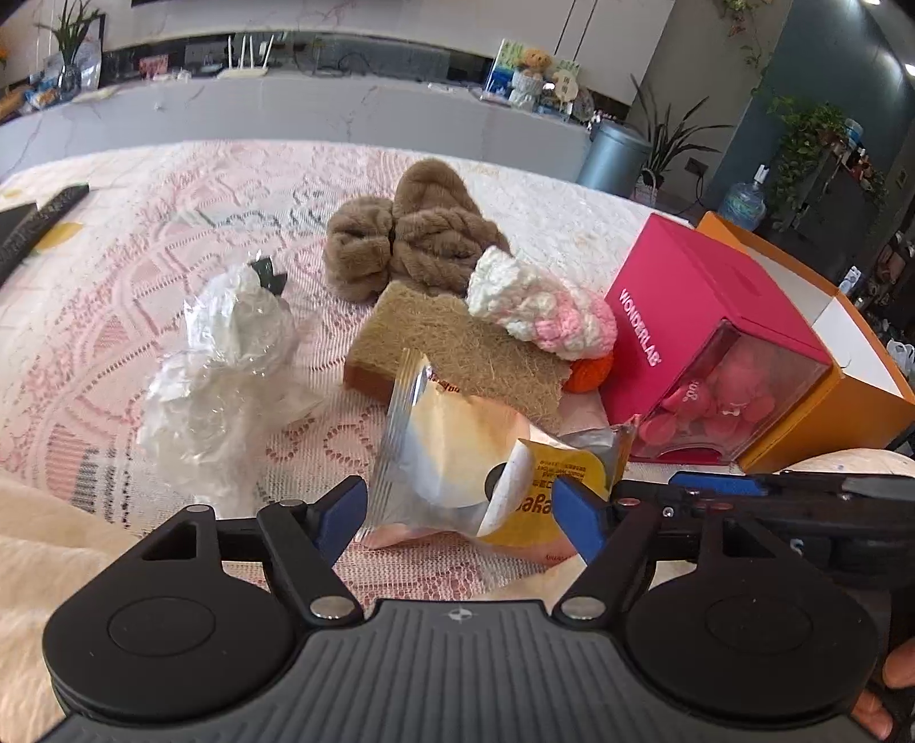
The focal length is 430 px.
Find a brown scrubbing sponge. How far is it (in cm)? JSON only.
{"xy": [472, 354], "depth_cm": 22.4}
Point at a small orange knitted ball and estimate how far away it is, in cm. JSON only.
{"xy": [589, 372], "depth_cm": 25.7}
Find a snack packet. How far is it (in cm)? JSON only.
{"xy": [462, 463], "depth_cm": 16.2}
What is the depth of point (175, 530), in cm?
7.3
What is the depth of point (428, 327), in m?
0.226
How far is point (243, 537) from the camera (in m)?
0.082
